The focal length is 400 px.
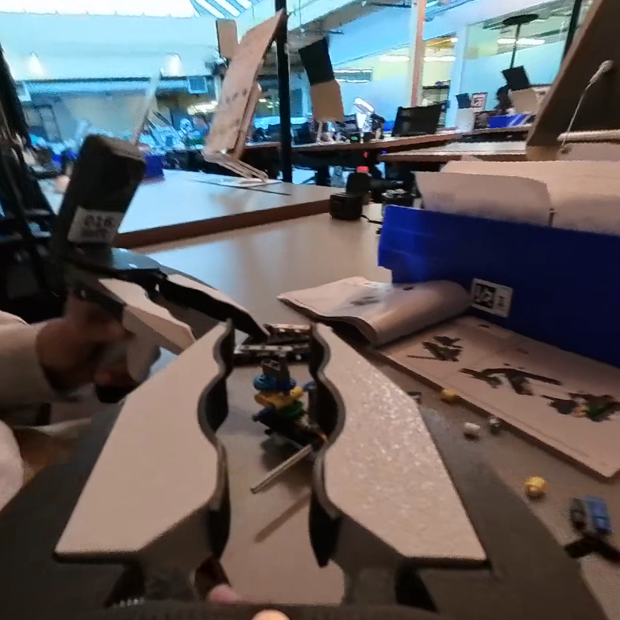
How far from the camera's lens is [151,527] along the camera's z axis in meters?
0.060

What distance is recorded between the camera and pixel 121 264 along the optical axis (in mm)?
298

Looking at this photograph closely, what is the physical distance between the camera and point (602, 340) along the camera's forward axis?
33.5 cm

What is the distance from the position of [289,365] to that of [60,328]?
0.630ft

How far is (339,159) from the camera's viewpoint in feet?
9.701

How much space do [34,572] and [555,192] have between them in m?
0.383

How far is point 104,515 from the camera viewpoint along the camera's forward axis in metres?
0.062

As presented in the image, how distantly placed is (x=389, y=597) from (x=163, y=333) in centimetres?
21.2

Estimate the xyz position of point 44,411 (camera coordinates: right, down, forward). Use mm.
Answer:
(-233, 89, 320)

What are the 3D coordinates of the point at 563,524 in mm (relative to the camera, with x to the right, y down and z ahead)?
(126, 109, 201)

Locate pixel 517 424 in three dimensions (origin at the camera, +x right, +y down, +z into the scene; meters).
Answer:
(0.135, 0.077, 0.269)

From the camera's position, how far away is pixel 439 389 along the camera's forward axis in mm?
313

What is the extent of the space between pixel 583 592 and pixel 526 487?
19.0 centimetres

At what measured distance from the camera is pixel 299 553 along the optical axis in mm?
184

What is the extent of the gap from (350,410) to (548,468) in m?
0.206

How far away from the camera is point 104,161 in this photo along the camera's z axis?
27.9 centimetres

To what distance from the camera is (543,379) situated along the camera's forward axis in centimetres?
31.7
